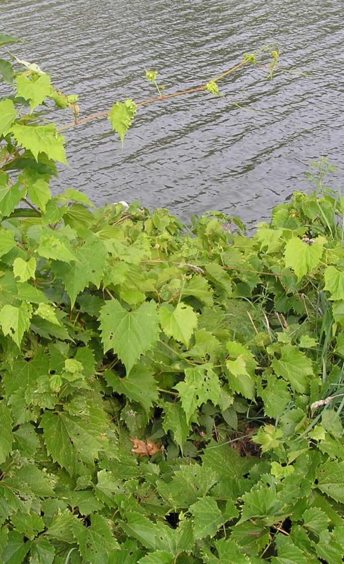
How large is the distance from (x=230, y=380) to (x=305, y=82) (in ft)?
40.0

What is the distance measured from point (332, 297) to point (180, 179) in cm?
717

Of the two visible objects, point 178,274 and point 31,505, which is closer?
point 31,505

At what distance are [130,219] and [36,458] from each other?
2499mm

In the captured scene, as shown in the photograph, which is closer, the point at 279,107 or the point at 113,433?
the point at 113,433

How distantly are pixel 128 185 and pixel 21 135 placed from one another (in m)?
7.58

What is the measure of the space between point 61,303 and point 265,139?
9239mm

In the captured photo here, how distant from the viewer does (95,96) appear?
1220cm

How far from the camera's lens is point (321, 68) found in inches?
544

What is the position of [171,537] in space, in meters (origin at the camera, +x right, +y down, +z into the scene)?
(0.00, 1.08, 2.34)

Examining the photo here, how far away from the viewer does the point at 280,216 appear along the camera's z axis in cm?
457

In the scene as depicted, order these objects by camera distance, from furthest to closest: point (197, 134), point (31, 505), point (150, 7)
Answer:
point (150, 7), point (197, 134), point (31, 505)

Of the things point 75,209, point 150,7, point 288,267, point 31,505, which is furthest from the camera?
point 150,7

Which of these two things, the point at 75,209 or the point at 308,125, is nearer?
the point at 75,209

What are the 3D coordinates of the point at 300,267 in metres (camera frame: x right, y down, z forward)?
(0.72, -0.08, 3.07)

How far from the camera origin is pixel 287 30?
16547mm

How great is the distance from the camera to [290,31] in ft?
54.1

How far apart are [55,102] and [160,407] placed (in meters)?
1.55

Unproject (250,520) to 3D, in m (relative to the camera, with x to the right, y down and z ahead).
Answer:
(0.35, 1.06, 2.45)

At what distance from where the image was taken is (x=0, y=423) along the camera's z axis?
233 cm

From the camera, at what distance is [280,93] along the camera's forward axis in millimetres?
12844

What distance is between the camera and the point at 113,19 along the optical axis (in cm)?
1748

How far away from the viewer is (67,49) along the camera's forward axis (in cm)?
1487
